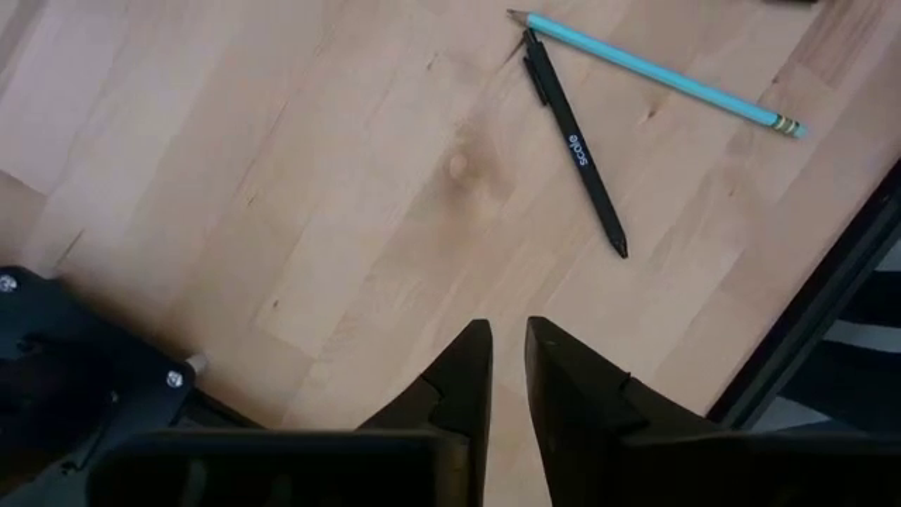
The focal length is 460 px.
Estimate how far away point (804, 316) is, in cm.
28.7
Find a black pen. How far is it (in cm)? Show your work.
Position in the image: (539, 68)
Opposite edges: (524, 32), (622, 257)
Size in the image = sqrt((622 - 524)^2 + (257 - 32)^2) = 245 px
Physical size: about 14.6 cm
Distance from the camera = focal length * physical size / size in the image = 460 * 14.6 / 245 = 27.4 cm
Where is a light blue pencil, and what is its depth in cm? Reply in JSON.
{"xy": [530, 20], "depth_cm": 26.1}
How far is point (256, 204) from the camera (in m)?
0.28
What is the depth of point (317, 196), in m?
0.28
